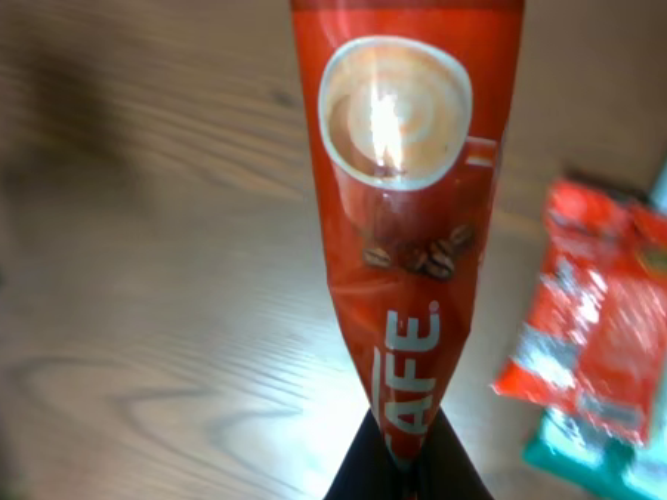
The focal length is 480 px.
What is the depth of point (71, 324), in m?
0.45
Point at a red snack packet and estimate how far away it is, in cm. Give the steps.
Position in the image: (629, 265)
Endpoints: (568, 411), (642, 207)
Apparent size = sqrt((642 - 568)^2 + (411 - 207)^2) = 217 px
Real size: about 15.4 cm
Depth = focal length * real size / apparent size = 480 * 15.4 / 217 = 34.1 cm
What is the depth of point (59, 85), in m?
0.41
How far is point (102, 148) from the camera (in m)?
0.42
